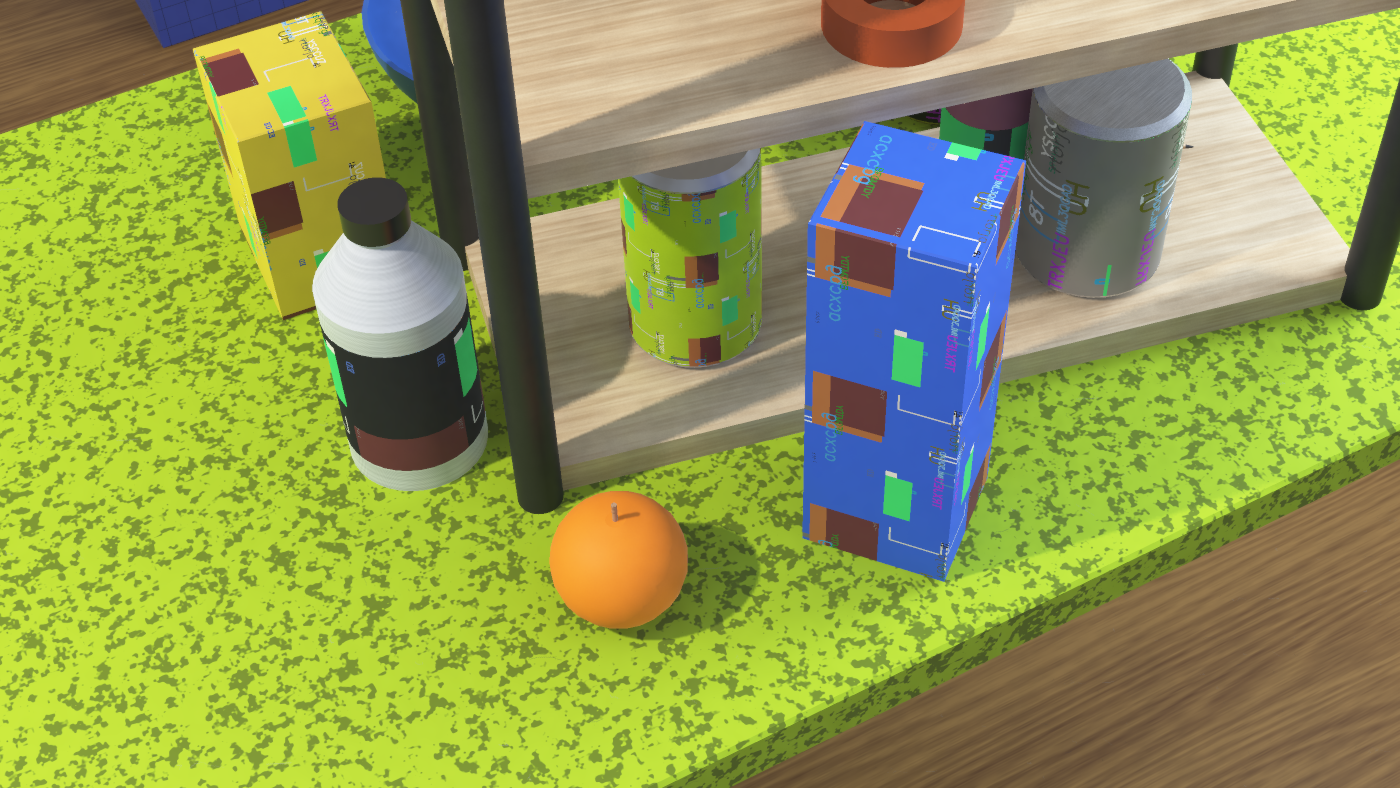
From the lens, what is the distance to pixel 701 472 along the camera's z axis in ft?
3.165

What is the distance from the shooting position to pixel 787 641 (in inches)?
35.35

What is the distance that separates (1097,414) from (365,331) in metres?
0.355

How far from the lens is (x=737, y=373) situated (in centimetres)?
98.4

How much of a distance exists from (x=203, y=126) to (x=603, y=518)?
0.415 metres

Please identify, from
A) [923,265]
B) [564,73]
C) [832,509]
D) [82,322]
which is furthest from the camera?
[82,322]

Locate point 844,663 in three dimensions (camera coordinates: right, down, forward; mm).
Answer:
(63, 118, 889)

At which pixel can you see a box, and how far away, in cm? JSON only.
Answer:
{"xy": [289, 144], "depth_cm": 96.5}

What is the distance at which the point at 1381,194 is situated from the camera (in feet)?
3.183

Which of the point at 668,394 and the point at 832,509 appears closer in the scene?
the point at 832,509

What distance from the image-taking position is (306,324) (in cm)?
103.8

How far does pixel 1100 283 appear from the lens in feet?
3.277

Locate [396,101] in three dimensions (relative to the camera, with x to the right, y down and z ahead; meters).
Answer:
(-0.173, -0.167, 1.156)

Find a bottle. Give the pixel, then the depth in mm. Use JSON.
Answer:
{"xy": [400, 343], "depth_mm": 888}

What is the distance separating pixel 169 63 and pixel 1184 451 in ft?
6.204

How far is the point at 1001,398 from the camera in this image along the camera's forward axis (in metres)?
0.991

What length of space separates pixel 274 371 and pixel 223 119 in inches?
5.07

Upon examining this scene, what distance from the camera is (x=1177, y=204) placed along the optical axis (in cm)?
105.6

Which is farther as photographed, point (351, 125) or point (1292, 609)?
point (1292, 609)
